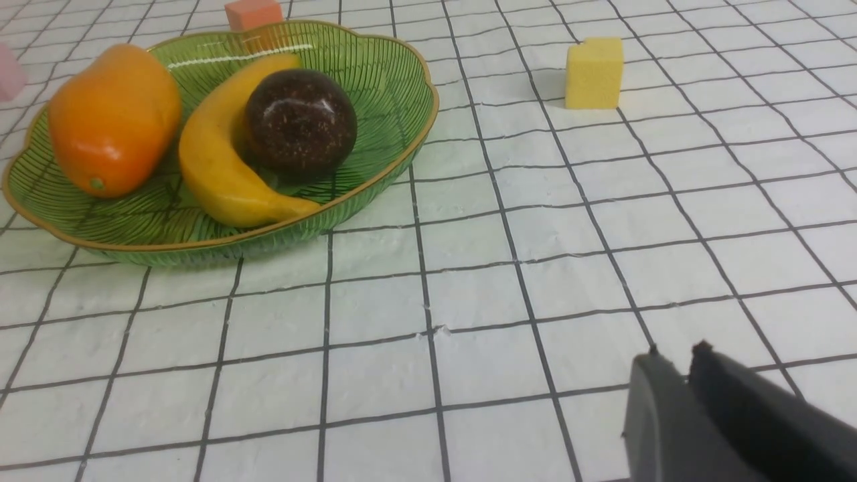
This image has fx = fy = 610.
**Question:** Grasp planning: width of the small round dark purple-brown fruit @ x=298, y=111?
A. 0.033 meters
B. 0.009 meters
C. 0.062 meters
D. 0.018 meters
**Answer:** C.

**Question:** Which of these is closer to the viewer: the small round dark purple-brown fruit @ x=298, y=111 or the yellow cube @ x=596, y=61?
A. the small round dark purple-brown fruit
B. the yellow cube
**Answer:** A.

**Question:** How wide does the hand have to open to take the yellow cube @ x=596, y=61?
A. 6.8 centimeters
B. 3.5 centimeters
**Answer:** B.

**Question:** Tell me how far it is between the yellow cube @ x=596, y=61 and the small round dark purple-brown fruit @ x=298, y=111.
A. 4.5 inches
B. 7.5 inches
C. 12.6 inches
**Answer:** B.

